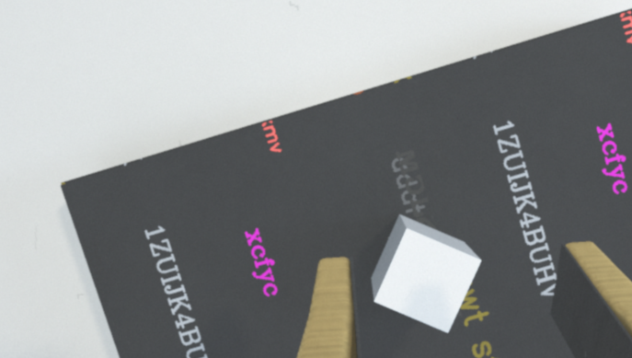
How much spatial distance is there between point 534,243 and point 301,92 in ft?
0.385

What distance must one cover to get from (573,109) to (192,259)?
16.0 centimetres

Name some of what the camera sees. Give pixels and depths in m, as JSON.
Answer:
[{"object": "cube", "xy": [424, 273], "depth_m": 0.179}, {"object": "book", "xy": [435, 159], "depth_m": 0.202}]

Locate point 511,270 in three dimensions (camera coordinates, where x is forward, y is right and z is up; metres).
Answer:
(0.205, 0.077, -0.036)

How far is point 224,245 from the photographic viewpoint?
8.34 inches

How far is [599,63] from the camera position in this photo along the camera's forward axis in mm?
194

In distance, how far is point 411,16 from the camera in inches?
9.07

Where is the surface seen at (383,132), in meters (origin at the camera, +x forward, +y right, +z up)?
(0.203, 0.026, 0.018)

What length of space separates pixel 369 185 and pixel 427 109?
37 millimetres

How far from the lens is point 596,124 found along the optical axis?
0.645 ft

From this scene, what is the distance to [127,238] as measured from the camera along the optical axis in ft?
0.703

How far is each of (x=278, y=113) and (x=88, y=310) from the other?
0.422 feet

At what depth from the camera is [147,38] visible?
0.240 metres

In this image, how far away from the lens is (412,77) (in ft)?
0.655

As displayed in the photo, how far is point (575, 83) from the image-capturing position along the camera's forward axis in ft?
0.642
